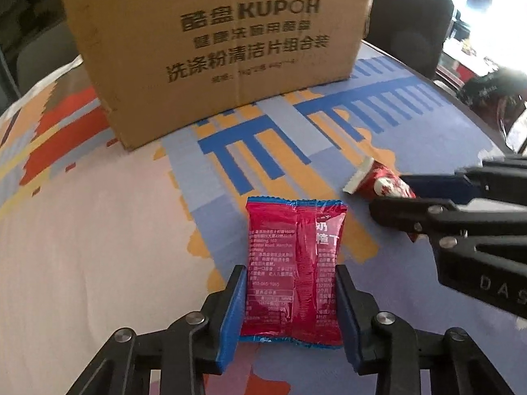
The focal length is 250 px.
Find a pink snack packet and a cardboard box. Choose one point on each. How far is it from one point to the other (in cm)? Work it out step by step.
Pink snack packet: at (293, 236), depth ~ 12.0 cm
Cardboard box: at (187, 28), depth ~ 11.6 cm
Gap in the image plane ~ 14.1 cm
Depth gap = 12.0 - 11.6 = 0.4 cm
Straight-line distance = sqrt(gap in the image plane**2 + depth gap**2) = sqrt(14.1**2 + 0.4**2) = 14.1 cm
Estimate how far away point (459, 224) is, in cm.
8.5
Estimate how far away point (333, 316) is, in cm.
10.5
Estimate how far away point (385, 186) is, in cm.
13.7
